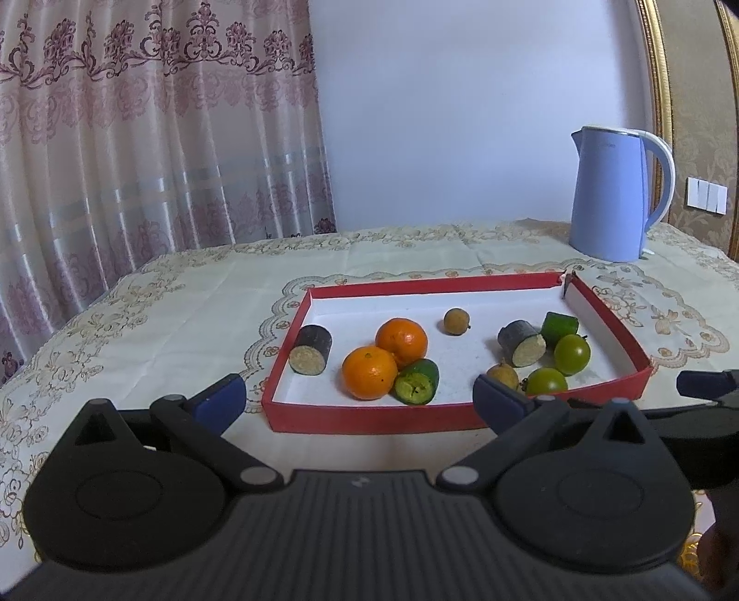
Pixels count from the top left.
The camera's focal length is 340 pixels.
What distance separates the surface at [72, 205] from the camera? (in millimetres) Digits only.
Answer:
556
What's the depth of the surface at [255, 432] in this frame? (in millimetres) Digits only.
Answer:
242
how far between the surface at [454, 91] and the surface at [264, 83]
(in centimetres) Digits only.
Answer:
67.3
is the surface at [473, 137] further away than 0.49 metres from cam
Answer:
yes
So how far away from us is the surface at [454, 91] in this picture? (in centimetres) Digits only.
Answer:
100.3
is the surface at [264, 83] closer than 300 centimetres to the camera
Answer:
yes
